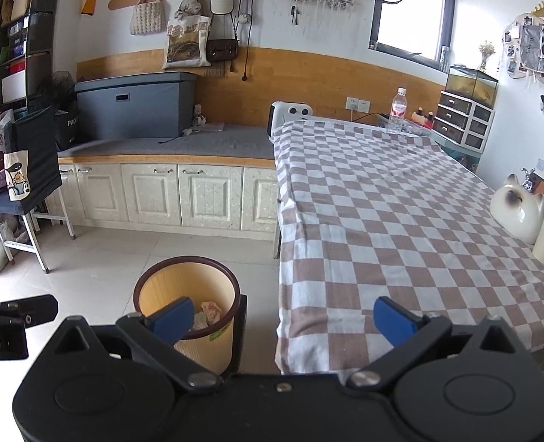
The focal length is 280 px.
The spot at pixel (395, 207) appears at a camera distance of 494 mm.
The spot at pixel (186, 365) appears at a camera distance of 61 mm.
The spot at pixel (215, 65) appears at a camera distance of 1568 mm.
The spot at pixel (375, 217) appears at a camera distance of 451 mm.
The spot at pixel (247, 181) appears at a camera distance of 1414 mm.
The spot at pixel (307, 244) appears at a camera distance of 368 mm.
